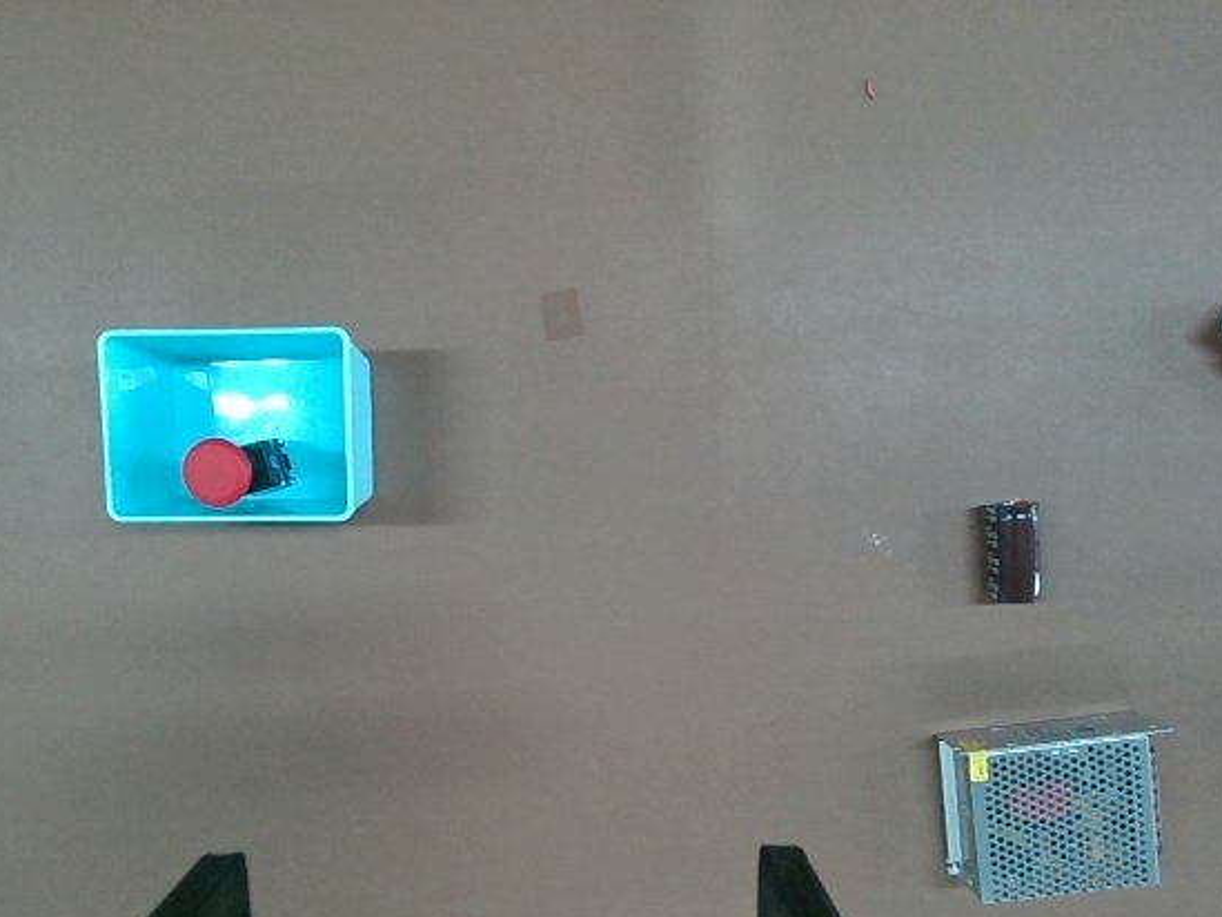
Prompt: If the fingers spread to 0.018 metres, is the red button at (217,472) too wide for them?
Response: yes

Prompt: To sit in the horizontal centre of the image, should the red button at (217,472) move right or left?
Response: right

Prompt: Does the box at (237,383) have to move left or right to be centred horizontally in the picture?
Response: right

